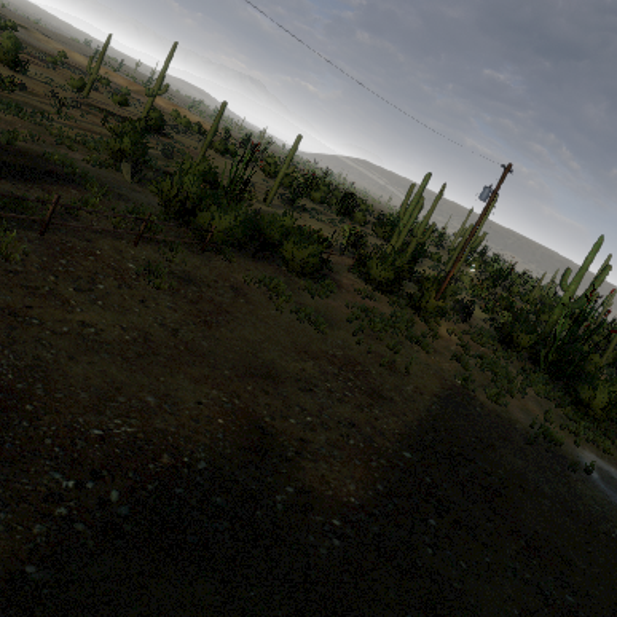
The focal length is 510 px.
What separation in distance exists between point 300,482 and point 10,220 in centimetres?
889

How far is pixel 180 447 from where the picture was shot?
7100 mm

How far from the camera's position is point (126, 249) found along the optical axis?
1354cm

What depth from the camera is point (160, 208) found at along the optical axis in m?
19.3

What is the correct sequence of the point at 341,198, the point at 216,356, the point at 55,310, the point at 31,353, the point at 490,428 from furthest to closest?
the point at 341,198
the point at 490,428
the point at 216,356
the point at 55,310
the point at 31,353

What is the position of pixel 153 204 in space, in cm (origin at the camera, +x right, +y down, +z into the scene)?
(-563, -390, 1942)

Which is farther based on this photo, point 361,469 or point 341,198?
point 341,198

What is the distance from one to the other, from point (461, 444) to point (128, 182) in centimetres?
1798

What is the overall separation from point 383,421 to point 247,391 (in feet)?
10.9

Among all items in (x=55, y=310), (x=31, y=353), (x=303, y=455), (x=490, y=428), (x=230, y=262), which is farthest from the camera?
(x=230, y=262)

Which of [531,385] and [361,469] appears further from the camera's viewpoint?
[531,385]

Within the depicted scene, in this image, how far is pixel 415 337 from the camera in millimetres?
18869

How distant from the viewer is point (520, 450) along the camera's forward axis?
44.8ft

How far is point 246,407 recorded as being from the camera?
29.3 ft

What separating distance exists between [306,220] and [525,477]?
32.4m

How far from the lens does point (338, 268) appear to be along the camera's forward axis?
24.5 m

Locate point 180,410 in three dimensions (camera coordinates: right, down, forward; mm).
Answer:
(-1813, 1455, 7947)

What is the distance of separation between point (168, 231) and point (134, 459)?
11.1 meters

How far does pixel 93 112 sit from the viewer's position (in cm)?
4514

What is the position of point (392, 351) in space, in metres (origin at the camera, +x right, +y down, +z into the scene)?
(2.83, 1.38, 16.74)

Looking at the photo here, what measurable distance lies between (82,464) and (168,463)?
3.26ft

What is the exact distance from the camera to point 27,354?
25.1 ft

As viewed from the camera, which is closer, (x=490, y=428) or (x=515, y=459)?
(x=515, y=459)
